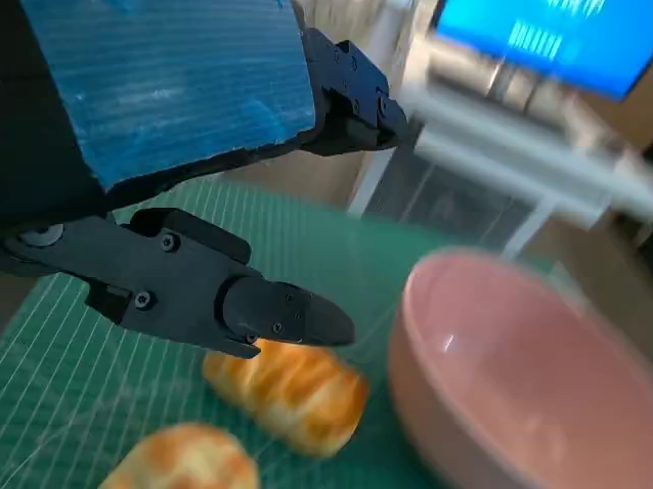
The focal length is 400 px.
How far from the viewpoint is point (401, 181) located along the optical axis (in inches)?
55.26

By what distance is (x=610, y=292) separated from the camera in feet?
6.924

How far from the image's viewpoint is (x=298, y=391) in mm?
237

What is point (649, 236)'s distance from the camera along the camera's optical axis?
2571 mm

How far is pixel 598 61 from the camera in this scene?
3.067 feet

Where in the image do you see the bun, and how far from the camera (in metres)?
(182, 459), 0.180 metres

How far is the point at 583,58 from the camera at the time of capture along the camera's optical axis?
3.064 ft

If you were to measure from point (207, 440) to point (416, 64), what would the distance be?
3.505 ft

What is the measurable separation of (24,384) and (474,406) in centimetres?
31.2

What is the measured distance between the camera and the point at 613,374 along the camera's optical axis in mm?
303

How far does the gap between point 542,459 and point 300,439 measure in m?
0.190

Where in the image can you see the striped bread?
(291, 392)

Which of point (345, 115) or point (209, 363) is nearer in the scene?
point (345, 115)

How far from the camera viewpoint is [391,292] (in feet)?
1.330

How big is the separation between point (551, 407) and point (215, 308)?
32.9 centimetres

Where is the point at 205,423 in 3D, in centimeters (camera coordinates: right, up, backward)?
(-7.5, -11.0, -24.4)

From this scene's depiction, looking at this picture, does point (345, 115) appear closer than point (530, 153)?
Yes

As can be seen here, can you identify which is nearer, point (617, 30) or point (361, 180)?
point (617, 30)

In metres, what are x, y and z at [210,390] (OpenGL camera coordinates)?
(-0.076, -0.096, -0.261)
